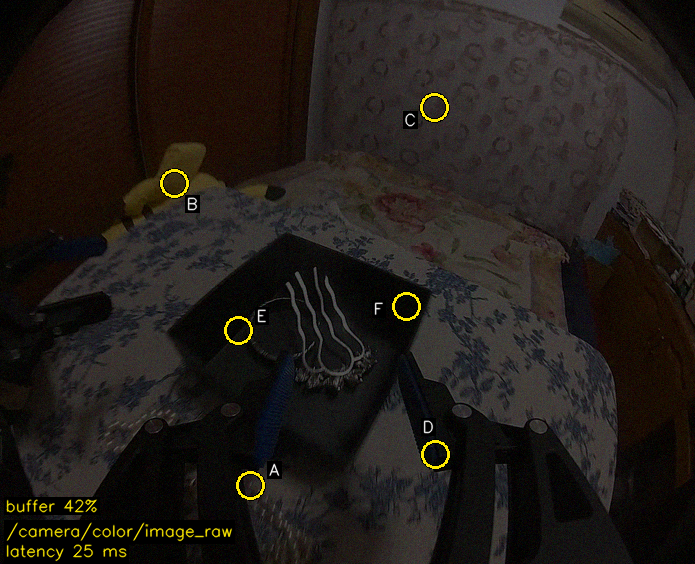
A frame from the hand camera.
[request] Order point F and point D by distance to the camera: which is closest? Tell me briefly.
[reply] That would be point D.
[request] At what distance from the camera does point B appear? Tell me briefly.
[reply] Its depth is about 50.0 cm.
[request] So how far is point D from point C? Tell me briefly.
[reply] I'd say 204.0 cm.
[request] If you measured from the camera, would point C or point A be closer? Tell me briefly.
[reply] Looks like point A.
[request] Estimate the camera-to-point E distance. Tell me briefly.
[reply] I'd estimate 20.4 cm.
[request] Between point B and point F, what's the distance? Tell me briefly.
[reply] Around 60.9 cm.
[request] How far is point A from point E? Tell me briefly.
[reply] About 12.1 cm, straight-line.
